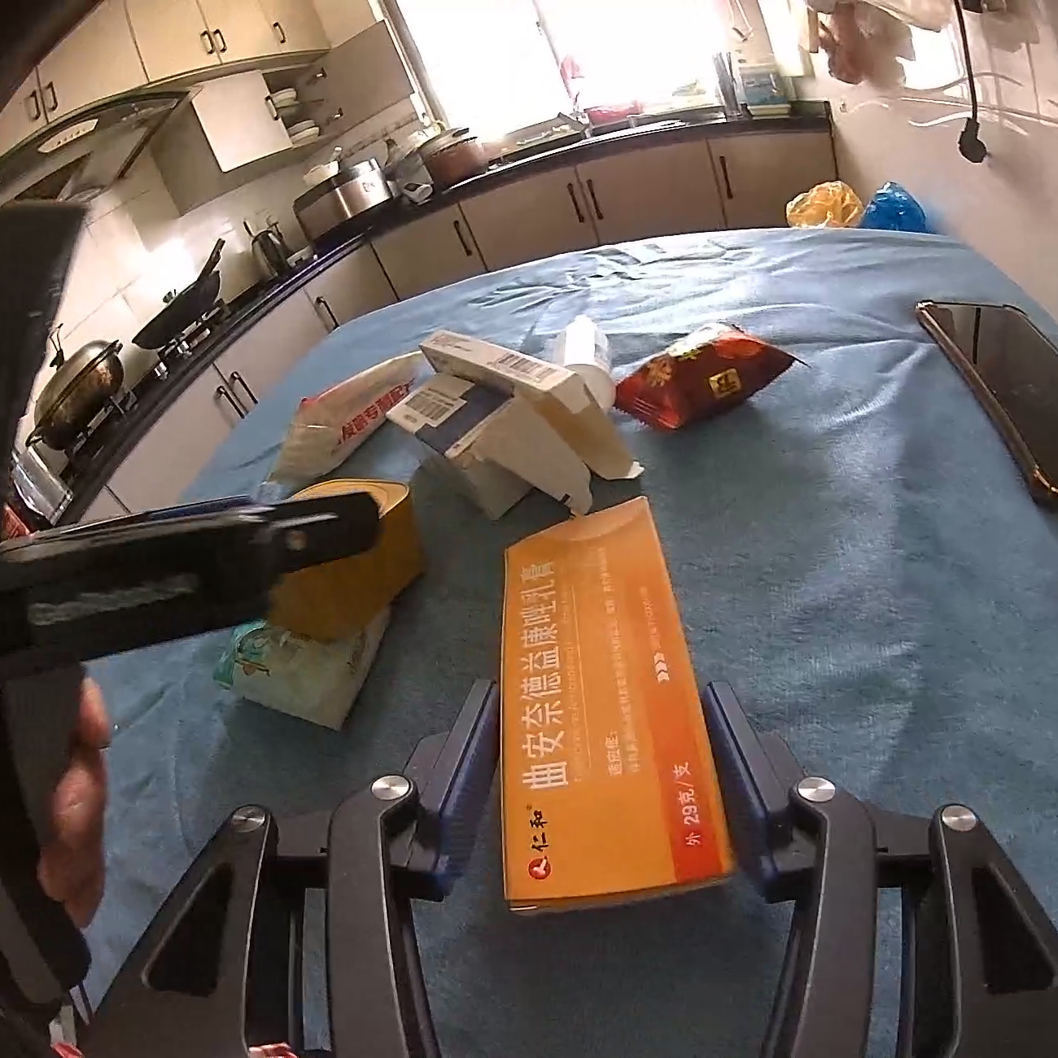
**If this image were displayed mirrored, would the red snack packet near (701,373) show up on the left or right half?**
Left.

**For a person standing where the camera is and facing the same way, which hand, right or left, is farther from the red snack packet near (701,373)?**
Left.

